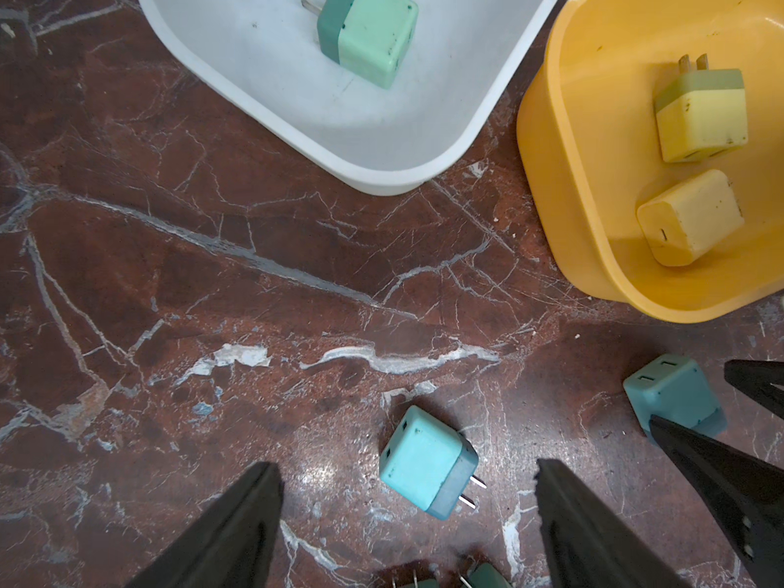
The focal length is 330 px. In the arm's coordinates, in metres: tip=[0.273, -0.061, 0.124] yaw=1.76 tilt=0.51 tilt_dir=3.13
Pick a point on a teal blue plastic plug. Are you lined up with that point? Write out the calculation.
Teal blue plastic plug: pixel (426, 459)
Where the gripper would land: (386, 381)
Gap right in the picture ≈ 0.021 m
Gap up in the picture ≈ -0.036 m
Picture right, in the arm's axes = (cos(yaw), sin(yaw)) = (cos(1.76), sin(1.76)) = (-0.188, 0.982)
Picture up, in the arm's axes = (-sin(yaw), cos(yaw)) = (-0.982, -0.188)
Move = gap right * picture right + gap up * picture up = 0.021 * (-0.188, 0.982) + (-0.036) * (-0.982, -0.188) = (0.031, 0.027) m
Goal = tip + move = (0.273, -0.061) + (0.031, 0.027) = (0.304, -0.034) m
Distance to move = sqrt(0.031^2 + 0.027^2) = 0.041 m
Lined up (within 0.02 m)? 0.041 >= 0.02, so no
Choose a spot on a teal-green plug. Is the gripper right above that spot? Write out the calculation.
Teal-green plug: pixel (364, 25)
Where the gripper would land: (386, 381)
Gap right in the picture ≈ -0.014 m
Gap up in the picture ≈ 0.187 m
Picture right, in the arm's axes = (cos(yaw), sin(yaw)) = (cos(1.76), sin(1.76)) = (-0.188, 0.982)
Picture up, in the arm's axes = (-sin(yaw), cos(yaw)) = (-0.982, -0.188)
Move = gap right * picture right + gap up * picture up = -0.014 * (-0.188, 0.982) + 0.187 * (-0.982, -0.188) = (-0.181, -0.049) m
Goal = tip + move = (0.273, -0.061) + (-0.181, -0.049) = (0.092, -0.110) m
Distance to move = sqrt((-0.181)^2 + (-0.049)^2) = 0.188 m
Lined up (within 0.02 m)? 0.188 >= 0.02, so no
